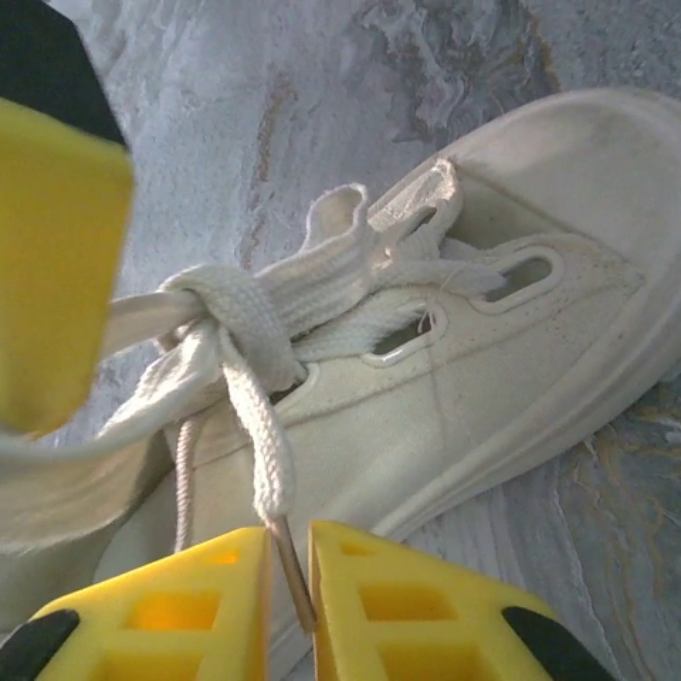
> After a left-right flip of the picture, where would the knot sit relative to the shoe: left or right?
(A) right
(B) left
A
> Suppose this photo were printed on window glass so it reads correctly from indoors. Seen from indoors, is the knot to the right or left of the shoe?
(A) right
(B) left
B
